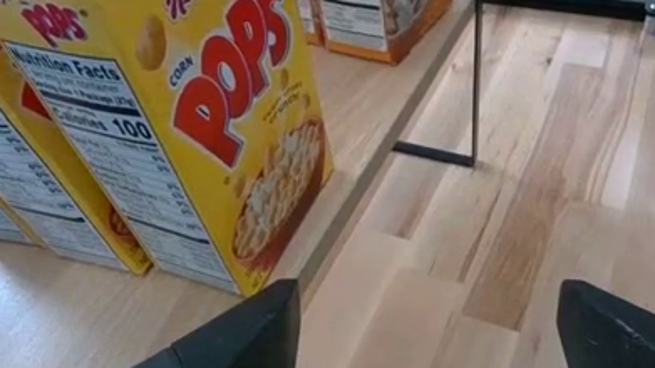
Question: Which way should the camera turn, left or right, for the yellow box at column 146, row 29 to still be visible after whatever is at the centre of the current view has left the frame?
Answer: left

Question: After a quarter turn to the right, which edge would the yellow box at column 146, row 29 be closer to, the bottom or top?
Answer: top

